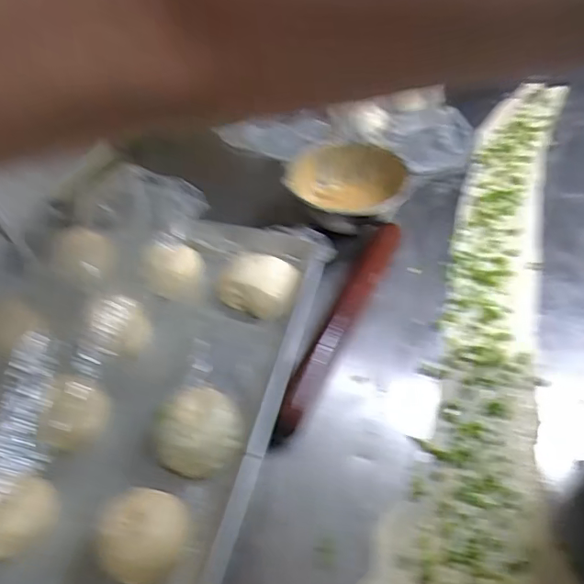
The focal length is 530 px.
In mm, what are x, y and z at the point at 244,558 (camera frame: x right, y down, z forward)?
(-39, 221, 436)

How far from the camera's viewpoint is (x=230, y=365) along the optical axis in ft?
1.928

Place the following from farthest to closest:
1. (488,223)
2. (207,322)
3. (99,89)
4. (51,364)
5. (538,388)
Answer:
(488,223) > (207,322) > (538,388) > (51,364) > (99,89)

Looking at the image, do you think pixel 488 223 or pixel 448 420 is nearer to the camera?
pixel 448 420

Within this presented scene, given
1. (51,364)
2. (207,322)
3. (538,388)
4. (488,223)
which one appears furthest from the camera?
(488,223)

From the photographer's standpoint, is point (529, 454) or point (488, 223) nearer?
point (529, 454)

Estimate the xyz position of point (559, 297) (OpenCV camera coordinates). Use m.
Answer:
(0.324, 0.007, 0.642)

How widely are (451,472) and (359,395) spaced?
0.117 m

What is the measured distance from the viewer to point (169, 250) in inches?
25.26

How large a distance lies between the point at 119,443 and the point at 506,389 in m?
0.405

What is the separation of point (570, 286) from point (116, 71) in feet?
2.097

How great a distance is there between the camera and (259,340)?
0.598 meters

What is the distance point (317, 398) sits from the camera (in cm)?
55.4

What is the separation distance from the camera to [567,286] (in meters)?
0.653

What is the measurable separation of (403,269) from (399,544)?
0.341 metres

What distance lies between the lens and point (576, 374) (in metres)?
0.563

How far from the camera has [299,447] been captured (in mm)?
512

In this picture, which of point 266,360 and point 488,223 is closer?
point 266,360

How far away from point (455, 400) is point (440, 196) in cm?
36.3

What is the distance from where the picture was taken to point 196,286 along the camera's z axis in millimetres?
662

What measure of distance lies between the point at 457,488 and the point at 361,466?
89 mm

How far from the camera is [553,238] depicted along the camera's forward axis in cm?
70.7

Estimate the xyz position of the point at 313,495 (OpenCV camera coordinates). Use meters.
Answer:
(0.020, 0.185, 0.479)
